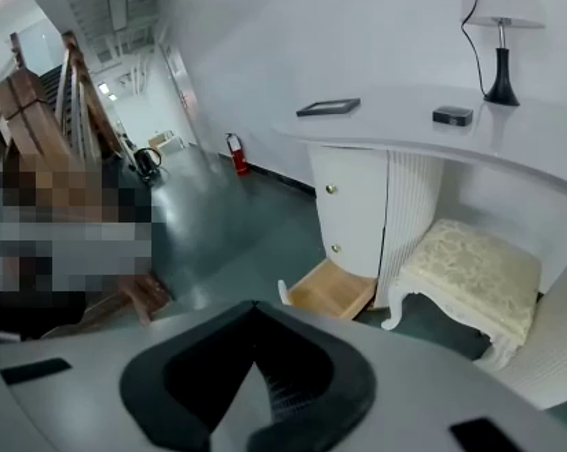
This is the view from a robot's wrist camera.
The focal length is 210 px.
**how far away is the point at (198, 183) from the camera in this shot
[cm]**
255 centimetres

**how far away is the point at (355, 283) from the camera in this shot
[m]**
0.88 metres

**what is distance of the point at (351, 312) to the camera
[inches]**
31 inches

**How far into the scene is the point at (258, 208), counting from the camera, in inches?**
69 inches

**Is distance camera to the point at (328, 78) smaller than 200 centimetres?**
Yes

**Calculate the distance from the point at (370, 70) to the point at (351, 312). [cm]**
97 centimetres

